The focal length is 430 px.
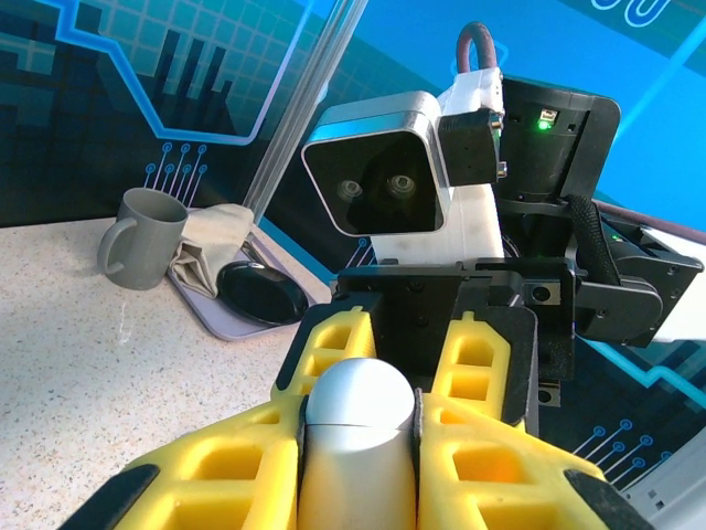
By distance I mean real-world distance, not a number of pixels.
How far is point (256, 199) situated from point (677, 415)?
0.857 metres

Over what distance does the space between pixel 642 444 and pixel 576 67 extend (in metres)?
0.611

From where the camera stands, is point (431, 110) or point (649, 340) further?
point (649, 340)

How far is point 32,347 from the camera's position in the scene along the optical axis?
43.6cm

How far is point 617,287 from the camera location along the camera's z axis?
0.698 ft

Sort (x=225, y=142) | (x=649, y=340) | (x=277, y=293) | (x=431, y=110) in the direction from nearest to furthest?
(x=431, y=110) < (x=649, y=340) < (x=277, y=293) < (x=225, y=142)

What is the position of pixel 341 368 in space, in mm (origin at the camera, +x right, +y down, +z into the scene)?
(-2, 20, 84)

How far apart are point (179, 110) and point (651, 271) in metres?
0.650

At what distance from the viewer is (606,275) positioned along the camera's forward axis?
8.43 inches

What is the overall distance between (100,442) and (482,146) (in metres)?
0.431

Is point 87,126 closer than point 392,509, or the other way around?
point 392,509

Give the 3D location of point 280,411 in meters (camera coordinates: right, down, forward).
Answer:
(-0.014, 0.028, 0.081)

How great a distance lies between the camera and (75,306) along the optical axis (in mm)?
503

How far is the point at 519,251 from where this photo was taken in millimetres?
228

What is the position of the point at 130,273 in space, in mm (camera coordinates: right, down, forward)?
(-290, 12, 557)

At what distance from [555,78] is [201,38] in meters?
0.535

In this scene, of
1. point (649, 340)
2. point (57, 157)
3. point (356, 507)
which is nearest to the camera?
point (356, 507)

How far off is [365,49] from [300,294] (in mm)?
468

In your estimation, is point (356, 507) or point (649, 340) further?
point (649, 340)

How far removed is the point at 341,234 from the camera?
0.889 meters

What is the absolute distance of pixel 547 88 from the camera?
186mm

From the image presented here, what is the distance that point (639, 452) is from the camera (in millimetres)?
700

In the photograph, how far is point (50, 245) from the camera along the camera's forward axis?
1.832ft
